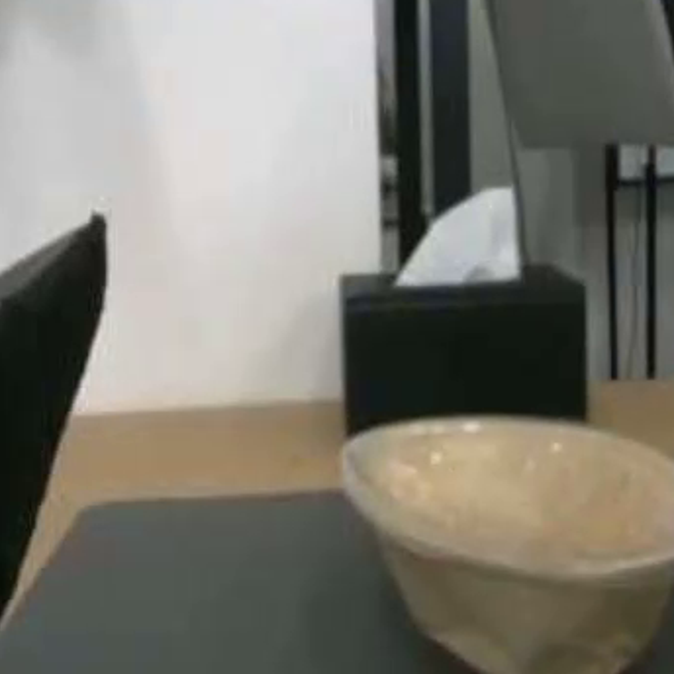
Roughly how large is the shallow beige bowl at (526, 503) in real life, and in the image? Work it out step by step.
Real size ~ 13.4 cm
Edge pixels: (434, 637), (580, 426)
Size in pixels = sqrt((580 - 434)**2 + (637 - 426)**2) = 257 px
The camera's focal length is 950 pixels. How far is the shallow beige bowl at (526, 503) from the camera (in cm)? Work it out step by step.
Distance = focal length * real size / size in pixels = 950 * 13.4 / 257 = 49.5 cm
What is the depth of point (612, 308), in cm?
274.6
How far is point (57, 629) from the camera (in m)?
0.507
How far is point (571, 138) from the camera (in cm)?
205.3
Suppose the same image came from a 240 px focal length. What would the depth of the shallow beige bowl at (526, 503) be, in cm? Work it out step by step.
Distance = focal length * real size / size in pixels = 240 * 13.4 / 257 = 12.5 cm
